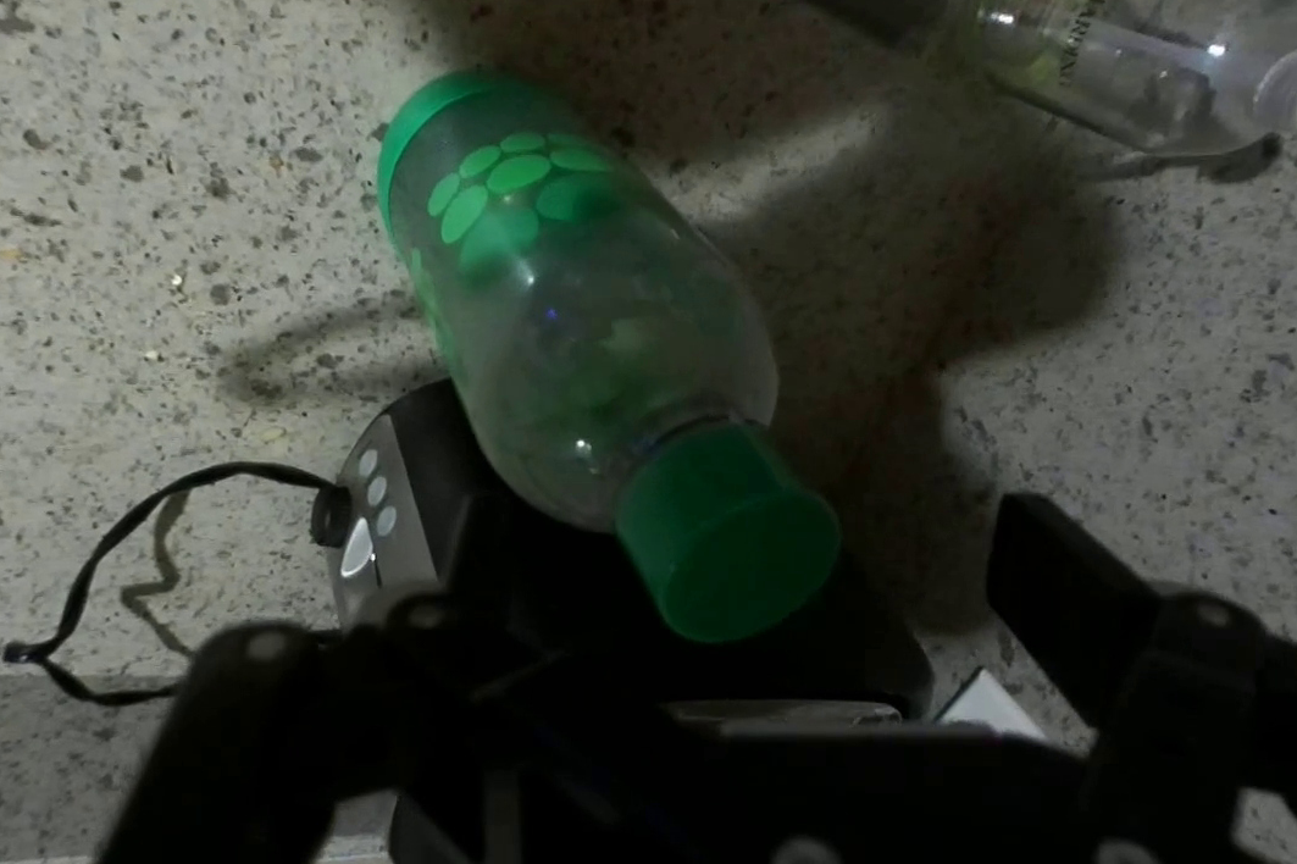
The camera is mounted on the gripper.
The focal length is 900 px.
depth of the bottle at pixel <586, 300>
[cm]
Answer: 21.1 centimetres
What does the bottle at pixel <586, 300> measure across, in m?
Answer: 0.077 metres
